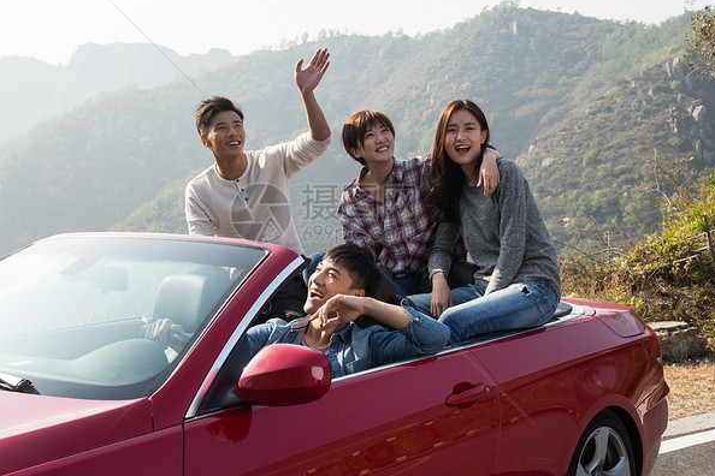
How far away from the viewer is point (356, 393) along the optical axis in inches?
92.4

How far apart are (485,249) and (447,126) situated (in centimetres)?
63

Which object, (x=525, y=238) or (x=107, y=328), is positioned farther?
(x=525, y=238)

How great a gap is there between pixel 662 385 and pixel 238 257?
2330mm

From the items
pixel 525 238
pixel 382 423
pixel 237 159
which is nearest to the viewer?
pixel 382 423

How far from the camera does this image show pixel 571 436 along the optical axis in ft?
10.2

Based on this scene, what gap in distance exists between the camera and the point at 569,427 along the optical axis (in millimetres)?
3104

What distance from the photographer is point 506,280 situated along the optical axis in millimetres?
3596

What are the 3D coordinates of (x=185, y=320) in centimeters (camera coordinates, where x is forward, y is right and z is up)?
(230, -49, -24)

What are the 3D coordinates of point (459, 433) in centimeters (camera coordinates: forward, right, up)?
(258, 32, -62)

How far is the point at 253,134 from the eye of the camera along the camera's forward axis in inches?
2296

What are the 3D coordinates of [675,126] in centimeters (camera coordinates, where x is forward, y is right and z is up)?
(4677, 1823, 640)

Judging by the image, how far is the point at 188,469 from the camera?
6.16 feet

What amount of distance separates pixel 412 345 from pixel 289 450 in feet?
2.37

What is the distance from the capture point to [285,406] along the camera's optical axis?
2.13 m

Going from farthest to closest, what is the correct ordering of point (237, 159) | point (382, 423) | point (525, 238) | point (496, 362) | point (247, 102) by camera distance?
point (247, 102), point (237, 159), point (525, 238), point (496, 362), point (382, 423)

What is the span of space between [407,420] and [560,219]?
2658cm

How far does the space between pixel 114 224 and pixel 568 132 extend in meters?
32.8

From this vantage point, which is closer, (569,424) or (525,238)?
(569,424)

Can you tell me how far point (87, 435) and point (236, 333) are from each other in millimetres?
533

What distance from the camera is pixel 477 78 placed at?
240ft

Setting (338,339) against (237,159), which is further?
(237,159)

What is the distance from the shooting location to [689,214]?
11.7 meters
